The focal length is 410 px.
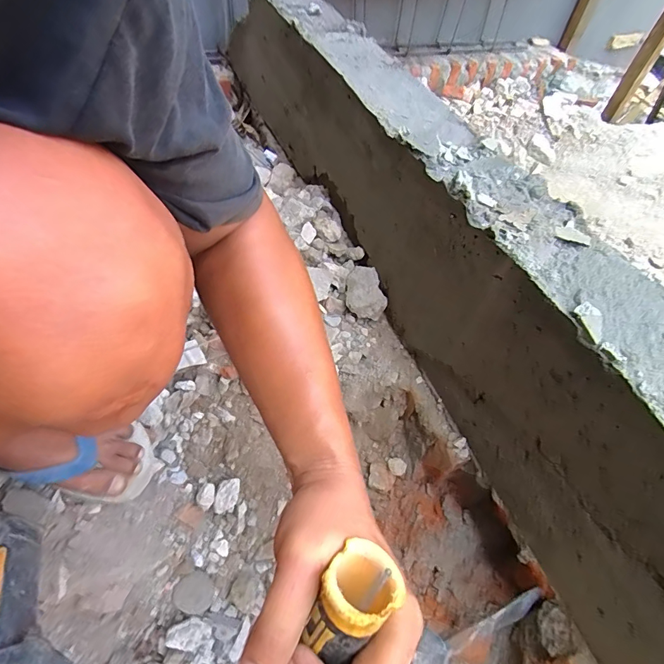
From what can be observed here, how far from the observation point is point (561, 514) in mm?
399

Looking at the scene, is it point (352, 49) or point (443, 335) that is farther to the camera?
point (352, 49)

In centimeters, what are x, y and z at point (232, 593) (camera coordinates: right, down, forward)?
(-12.1, 32.1, 51.5)

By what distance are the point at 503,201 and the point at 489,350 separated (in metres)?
0.169

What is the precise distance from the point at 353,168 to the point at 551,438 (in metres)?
0.474

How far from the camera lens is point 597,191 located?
1.316 meters

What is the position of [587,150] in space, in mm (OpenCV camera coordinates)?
(929, -661, 1442)

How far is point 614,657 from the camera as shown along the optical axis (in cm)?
37.7

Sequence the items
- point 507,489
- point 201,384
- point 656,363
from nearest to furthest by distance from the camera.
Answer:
point 656,363 < point 507,489 < point 201,384

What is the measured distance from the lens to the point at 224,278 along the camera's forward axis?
288 millimetres

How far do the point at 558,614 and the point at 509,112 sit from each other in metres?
1.517

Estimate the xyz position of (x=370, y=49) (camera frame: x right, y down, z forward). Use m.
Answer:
(0.068, -0.497, 0.702)

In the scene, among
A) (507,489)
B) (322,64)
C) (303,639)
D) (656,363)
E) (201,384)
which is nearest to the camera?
(303,639)

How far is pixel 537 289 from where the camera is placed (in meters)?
0.364

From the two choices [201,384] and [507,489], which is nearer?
[507,489]

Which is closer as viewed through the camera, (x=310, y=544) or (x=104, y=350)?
(x=104, y=350)

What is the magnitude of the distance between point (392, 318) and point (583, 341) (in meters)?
0.322

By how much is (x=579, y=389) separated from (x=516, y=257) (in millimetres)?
131

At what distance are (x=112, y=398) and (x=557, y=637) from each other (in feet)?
1.639

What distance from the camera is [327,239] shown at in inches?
26.92

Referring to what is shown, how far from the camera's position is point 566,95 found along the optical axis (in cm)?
152.5

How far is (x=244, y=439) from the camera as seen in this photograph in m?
0.565

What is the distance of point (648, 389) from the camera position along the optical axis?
0.997 feet
